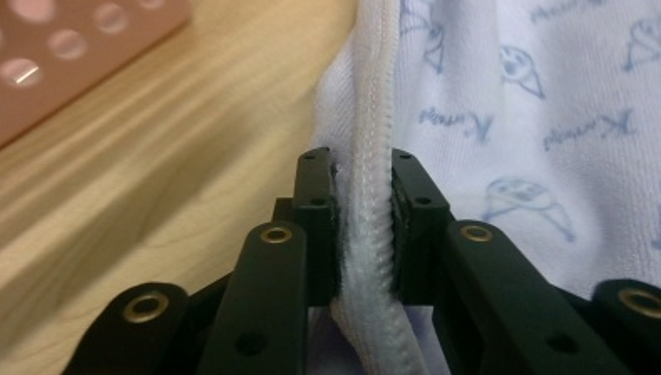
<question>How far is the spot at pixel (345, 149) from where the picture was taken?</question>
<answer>10.6 centimeters.</answer>
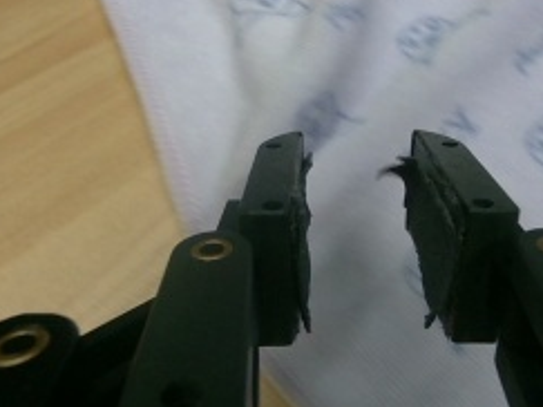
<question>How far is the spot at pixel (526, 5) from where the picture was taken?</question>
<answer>16.4 centimeters.</answer>
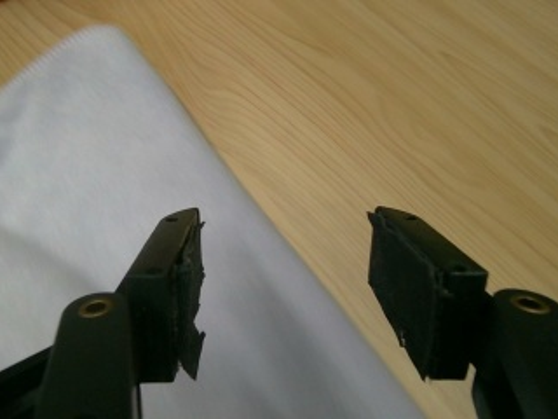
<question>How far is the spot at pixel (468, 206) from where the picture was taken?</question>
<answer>20.3 centimeters.</answer>
